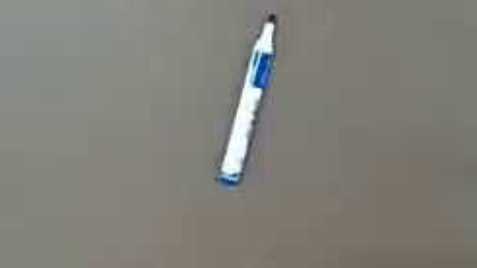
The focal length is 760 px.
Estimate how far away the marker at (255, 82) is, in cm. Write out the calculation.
True size ≈ 13.4 cm
Endpoints: (228, 182), (274, 16)
Size in the image = √((274 - 228)² + (182 - 16)²) = 172 px
Distance from the camera = focal length · true size / size in the image = 760 · 13.4 / 172 = 59.2 cm
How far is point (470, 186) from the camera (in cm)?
60.4
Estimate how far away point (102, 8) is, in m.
0.600
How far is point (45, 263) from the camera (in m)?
0.625
